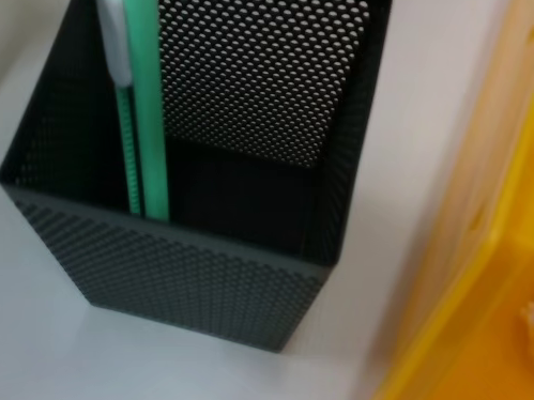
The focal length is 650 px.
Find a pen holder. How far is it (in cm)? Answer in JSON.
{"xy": [171, 266], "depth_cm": 15.7}
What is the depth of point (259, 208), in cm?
24.0
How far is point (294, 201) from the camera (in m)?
0.241
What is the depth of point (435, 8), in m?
0.274
